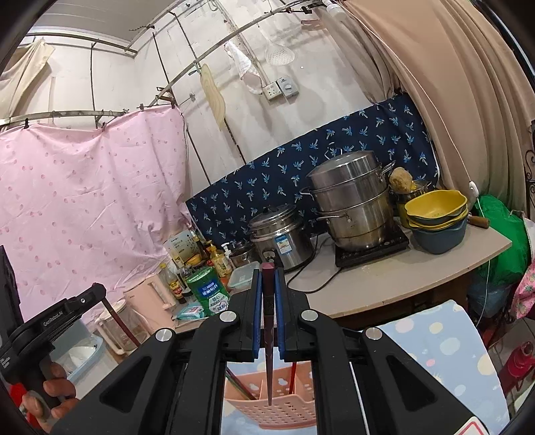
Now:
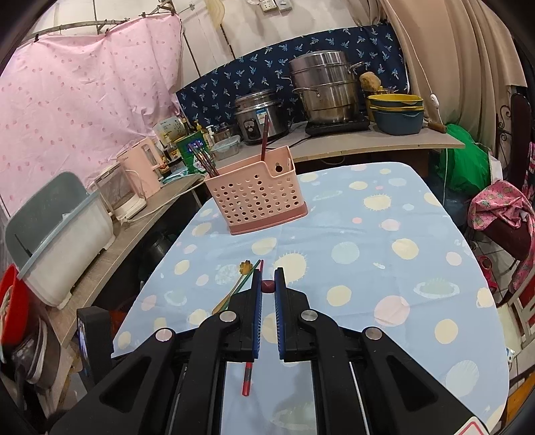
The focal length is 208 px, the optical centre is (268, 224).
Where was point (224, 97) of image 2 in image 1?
[237, 210]
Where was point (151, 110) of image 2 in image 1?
[160, 225]
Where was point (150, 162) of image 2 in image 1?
[160, 300]
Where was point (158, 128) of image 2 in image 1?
[169, 246]
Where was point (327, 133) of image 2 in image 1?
[361, 262]
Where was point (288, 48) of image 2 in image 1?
[302, 147]
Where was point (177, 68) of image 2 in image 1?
[184, 172]
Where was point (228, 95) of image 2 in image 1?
[242, 208]
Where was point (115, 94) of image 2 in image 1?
[117, 208]
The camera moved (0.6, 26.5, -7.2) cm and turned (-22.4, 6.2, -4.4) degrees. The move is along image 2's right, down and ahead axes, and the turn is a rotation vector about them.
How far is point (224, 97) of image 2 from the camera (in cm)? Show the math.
Same point in image 1: (237, 210)
Lens distortion: too large to triangulate
Estimated depth ~ 112.6 cm
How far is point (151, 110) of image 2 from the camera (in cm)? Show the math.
Same point in image 1: (160, 225)
Lens distortion: too large to triangulate
Estimated depth ~ 99.0 cm
